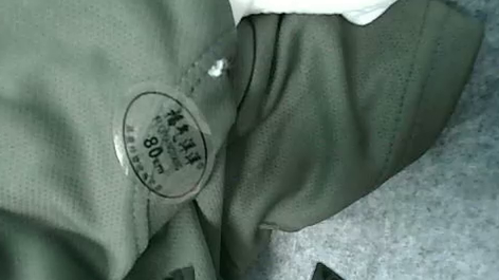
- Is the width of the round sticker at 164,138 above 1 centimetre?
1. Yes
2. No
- 1
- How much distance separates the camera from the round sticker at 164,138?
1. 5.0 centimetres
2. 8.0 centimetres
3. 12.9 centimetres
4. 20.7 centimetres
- 3
